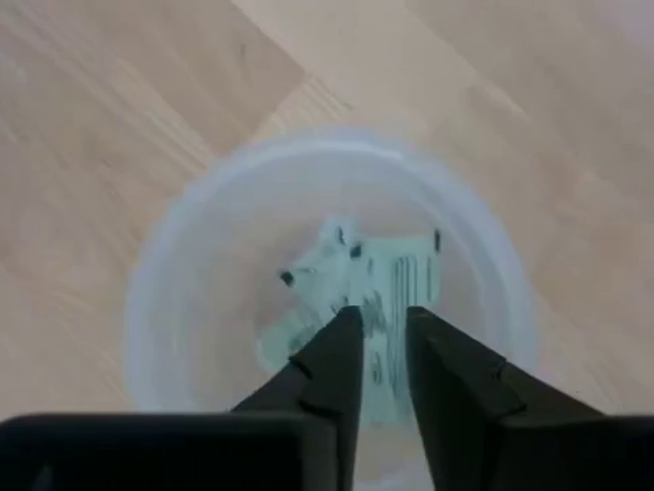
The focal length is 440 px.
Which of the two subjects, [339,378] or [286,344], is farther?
[286,344]

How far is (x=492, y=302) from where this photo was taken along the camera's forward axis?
15.5cm

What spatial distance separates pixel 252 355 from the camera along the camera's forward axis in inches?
6.62

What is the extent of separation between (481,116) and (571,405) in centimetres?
13.8

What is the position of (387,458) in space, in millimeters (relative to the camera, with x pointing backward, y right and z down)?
(-156, 22, 76)

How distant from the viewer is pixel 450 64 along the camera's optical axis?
0.18m

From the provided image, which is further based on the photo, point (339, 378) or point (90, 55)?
point (90, 55)

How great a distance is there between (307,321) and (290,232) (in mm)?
35

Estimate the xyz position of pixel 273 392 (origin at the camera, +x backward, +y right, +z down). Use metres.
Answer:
(-0.065, -0.008, 0.021)

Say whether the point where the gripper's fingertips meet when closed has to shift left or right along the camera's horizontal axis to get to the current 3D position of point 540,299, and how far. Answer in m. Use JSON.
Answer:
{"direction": "right", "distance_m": 0.067}

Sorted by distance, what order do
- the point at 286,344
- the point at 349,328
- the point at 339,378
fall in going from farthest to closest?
the point at 286,344 → the point at 349,328 → the point at 339,378

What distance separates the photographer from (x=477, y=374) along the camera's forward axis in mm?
70

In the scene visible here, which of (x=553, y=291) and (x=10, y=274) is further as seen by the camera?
(x=10, y=274)

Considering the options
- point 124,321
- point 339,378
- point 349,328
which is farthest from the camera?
point 124,321

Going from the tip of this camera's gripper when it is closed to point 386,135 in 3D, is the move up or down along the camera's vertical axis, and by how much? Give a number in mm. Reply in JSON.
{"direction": "up", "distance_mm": 64}

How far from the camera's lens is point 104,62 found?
0.19 metres

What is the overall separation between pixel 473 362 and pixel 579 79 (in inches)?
5.83

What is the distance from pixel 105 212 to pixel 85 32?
0.266 ft

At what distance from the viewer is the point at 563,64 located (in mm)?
172

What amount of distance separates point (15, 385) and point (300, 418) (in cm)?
19.8

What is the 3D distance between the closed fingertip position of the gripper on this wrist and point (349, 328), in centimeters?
1.9

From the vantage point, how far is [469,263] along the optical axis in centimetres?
15.8

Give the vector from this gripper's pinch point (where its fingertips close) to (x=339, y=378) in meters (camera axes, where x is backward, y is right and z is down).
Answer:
(0.040, -0.012, 0.001)

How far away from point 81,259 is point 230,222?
6.8cm

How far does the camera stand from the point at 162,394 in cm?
17.1

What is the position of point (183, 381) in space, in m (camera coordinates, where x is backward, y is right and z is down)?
(-0.171, -0.055, 0.052)

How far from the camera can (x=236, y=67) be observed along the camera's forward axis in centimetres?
18.7
